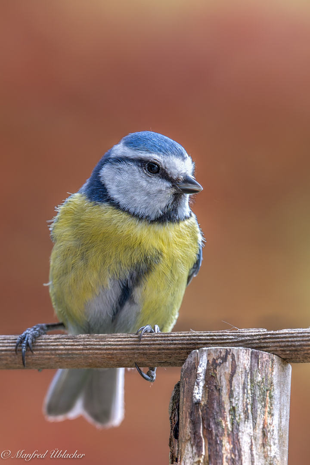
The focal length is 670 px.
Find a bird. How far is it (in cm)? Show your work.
Location: (120, 263)
Edge pixels: (74, 417), (159, 135)
Span in pixels = √((159 − 74)² + (417 − 135)²) = 295 px
True span ≈ 10.3 cm
Distance from the camera = focal length × true span / span in pixels = 670 × 10.3 / 295 = 23.4 cm
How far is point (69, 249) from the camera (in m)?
0.23
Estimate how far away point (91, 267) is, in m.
0.23
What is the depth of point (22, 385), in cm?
29.1
